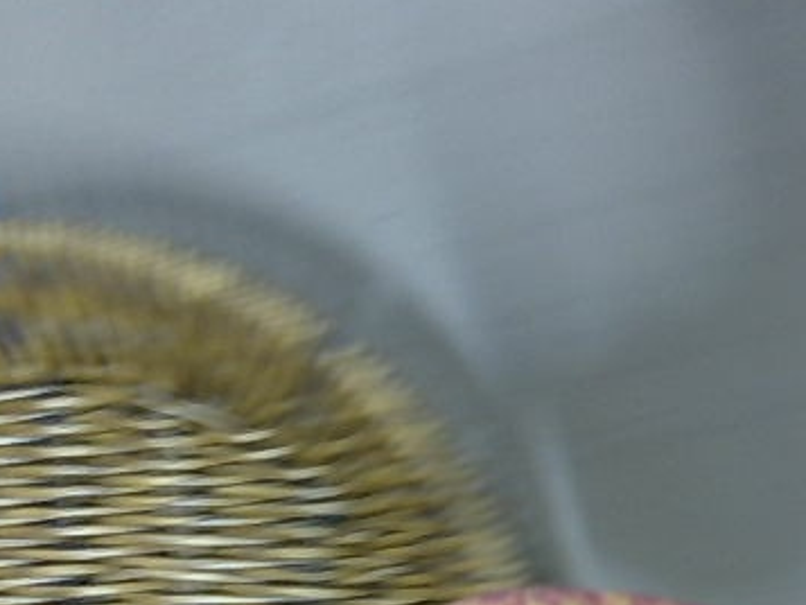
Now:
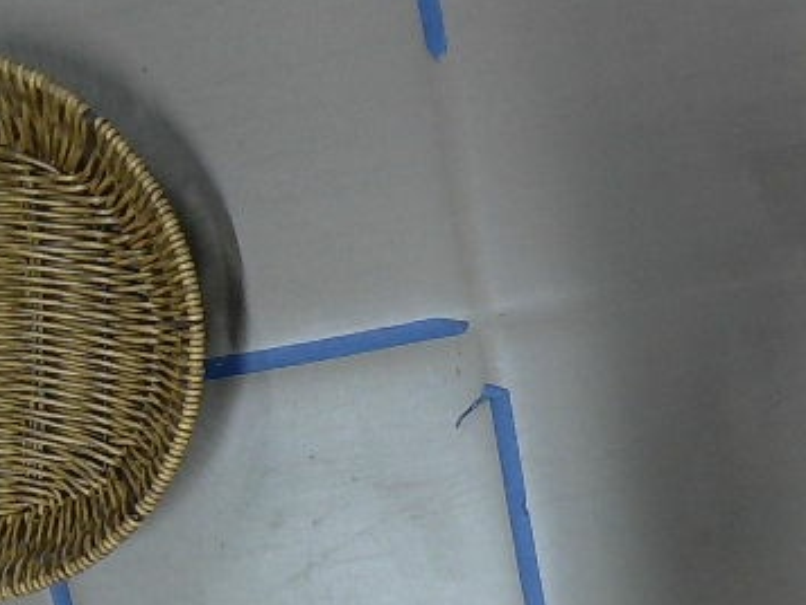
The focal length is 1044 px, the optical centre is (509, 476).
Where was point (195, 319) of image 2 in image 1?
out of view
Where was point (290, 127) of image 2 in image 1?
[659, 313]
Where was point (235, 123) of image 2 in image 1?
[554, 311]
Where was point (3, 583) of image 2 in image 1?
out of view
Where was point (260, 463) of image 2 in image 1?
out of view
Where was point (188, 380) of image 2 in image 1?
out of view
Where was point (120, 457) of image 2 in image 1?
out of view
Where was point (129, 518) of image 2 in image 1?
out of view
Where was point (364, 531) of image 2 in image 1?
out of view
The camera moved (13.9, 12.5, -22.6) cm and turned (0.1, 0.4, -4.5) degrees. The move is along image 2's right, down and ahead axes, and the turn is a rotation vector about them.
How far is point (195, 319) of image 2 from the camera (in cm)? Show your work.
In image 1: out of view, so can't triangulate
Estimated depth: about 46.2 cm
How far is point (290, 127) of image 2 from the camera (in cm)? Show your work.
In image 1: (659, 313)
Lens distortion: small
With the camera's turn undone = (659, 313) rotated by (-0.1, -0.4, 4.5) degrees = (664, 327)
Shift in x = 664 - 290 = 374 px
Pixels from centre = 664 - 509 = 155 px
Depth = (focal length * move right - pixels from centre * move ahead) / shift = (1044 * 13.9 - 155 * (-22.6)) / 374 = (14511.6 - (-3503)) / 374 = 18014.6 / 374 = 48.2 cm
